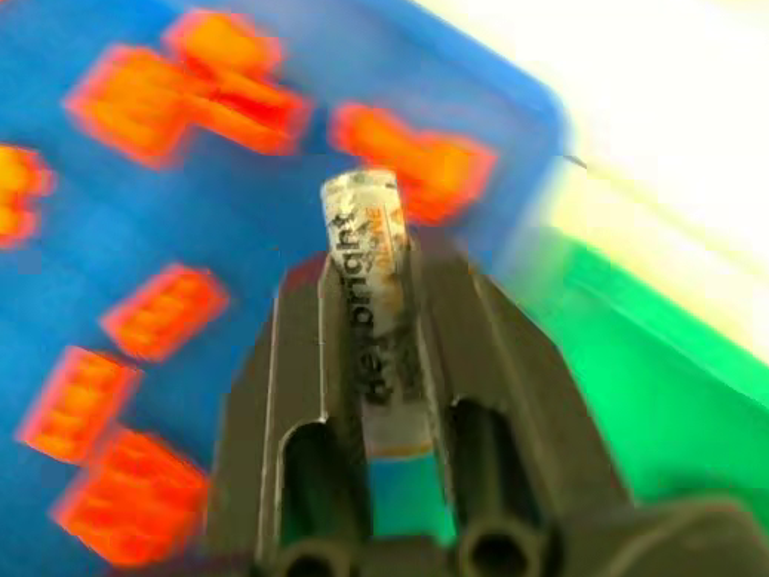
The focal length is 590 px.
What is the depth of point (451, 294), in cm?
7.7
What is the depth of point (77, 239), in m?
0.19
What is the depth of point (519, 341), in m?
0.07
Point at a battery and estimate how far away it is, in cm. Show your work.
Location: (363, 215)
Edge pixels: (357, 170), (402, 457)
Size in pixels = √((402 − 357)² + (457 − 170)²) = 291 px
True size ≈ 4.7 cm
Depth = focal length × true size ÷ size in pixels = 590 × 4.7 ÷ 291 = 9.5 cm
